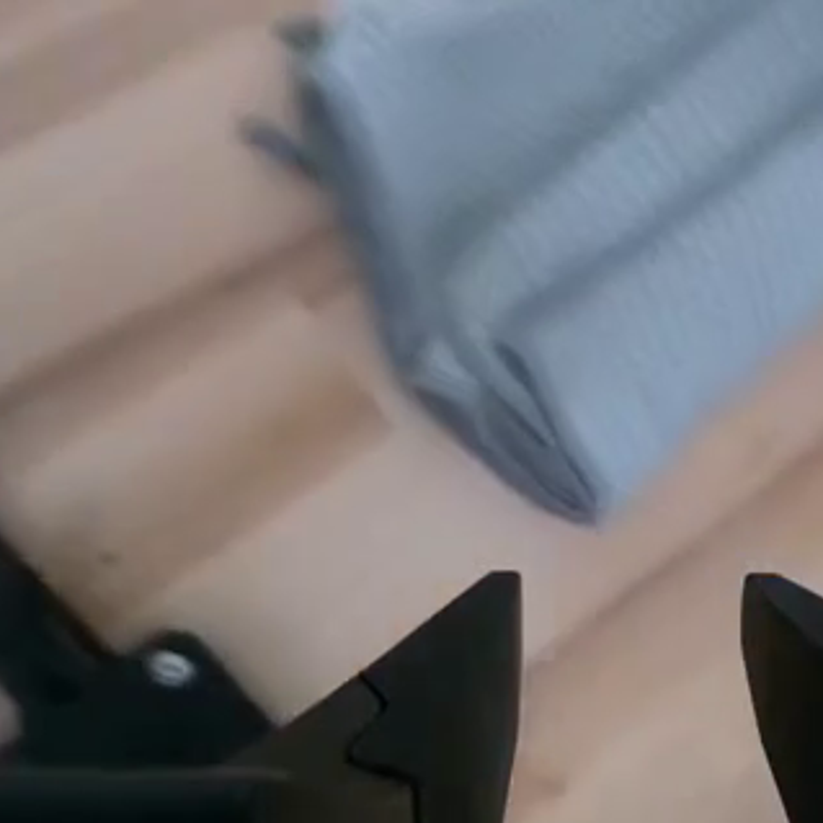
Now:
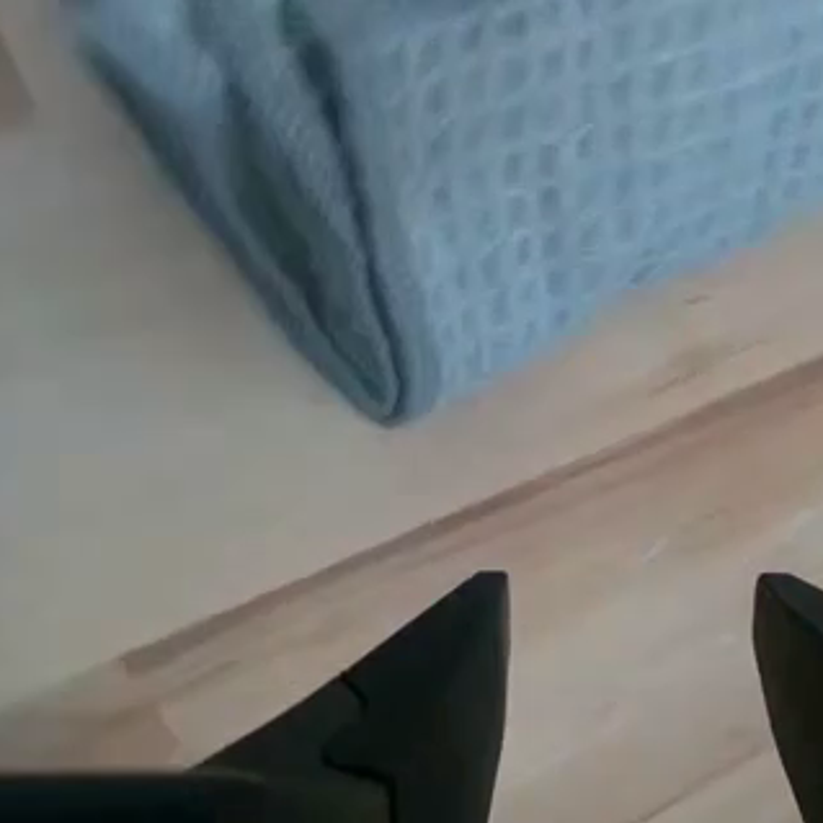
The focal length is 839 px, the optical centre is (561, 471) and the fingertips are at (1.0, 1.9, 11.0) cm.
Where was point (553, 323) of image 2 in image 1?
[664, 443]
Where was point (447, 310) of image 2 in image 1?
[603, 452]
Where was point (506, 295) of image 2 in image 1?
[632, 435]
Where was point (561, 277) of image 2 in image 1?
[658, 417]
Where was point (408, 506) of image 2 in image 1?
[613, 576]
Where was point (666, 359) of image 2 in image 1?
[746, 444]
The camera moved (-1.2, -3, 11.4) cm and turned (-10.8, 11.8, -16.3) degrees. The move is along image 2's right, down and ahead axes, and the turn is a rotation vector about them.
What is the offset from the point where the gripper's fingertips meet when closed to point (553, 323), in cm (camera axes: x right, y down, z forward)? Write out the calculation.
In image 1: (664, 443)
Lens distortion: small
Without the rotation = (664, 443) rotated by (10.8, -11.8, 16.3) degrees = (519, 290)
Disparity in x = 519 - 553 = -34 px
Pixels from centre = 519 - 561 = -42 px
Depth = (focal length × move right - pixels from centre × move ahead) / disparity = (839 × (-1.2) - (-42) × 11.4) / (-34) = (-1006.8 - (-478.8)) / (-34) = -528 / (-34) = 15.5 cm
Right of the camera = (x - centre x) × depth / focal length = (553 - 561) × 15.5 / 839 = -0.1 cm
Down from the camera = (y - centre y) × depth / focal length = (323 - 471) × 15.5 / 839 = -2.7 cm
From the fingertips = (right, down, depth) - fingertips = (-0.1, -2.7, 15.5) - (1.0, 1.9, 11.0) = (-1.1, -4.6, 4.5) cm
Between the fingers? no
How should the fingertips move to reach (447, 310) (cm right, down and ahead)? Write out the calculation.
In image 1: (603, 452)
Lens distortion: small, but there's too little parallax to triangulate reliably
Depth by eye ≈ 13.5 cm
Right of the camera = (x - centre x) × depth / focal length = (447 - 561) × 13.5 / 839 = -1.8 cm
Down from the camera = (y - centre y) × depth / focal length = (310 - 471) × 13.5 / 839 = -2.6 cm
From the fingertips = (right, down, depth) - fingertips = (-1.8, -2.6, 13.5) - (1.0, 1.9, 11.0) = (-2.8, -4.5, 2.5) cm
Between the fingers? no
